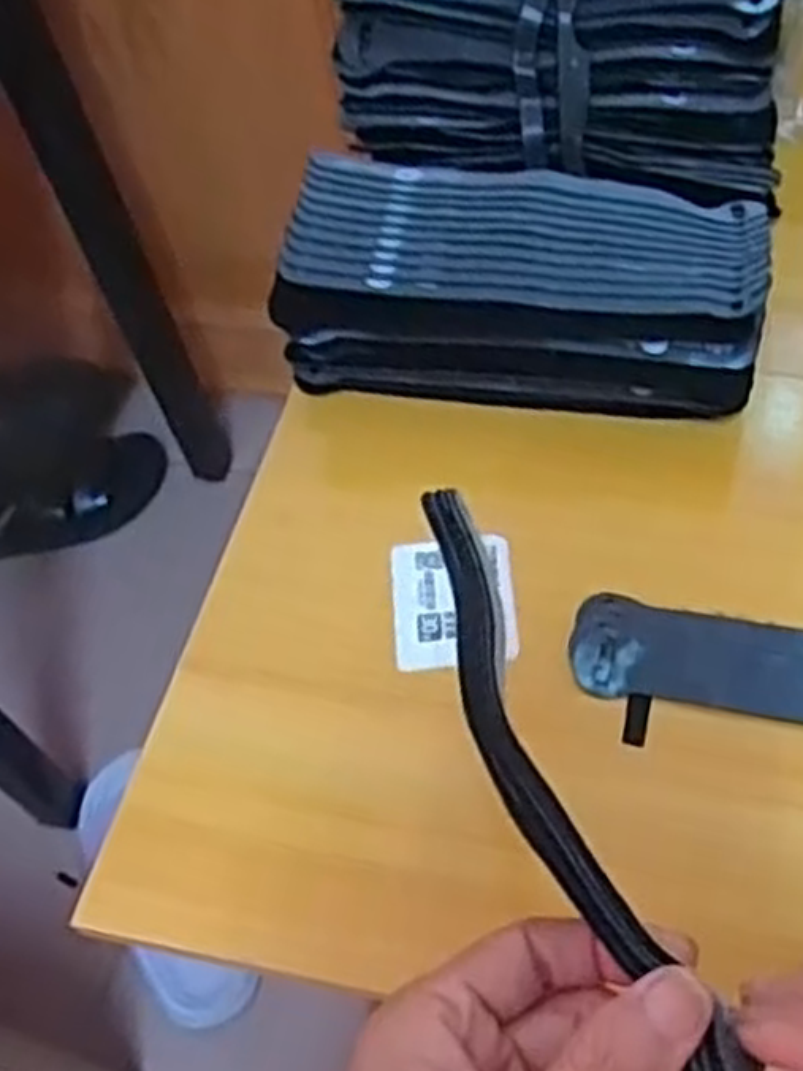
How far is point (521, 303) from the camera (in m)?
0.485
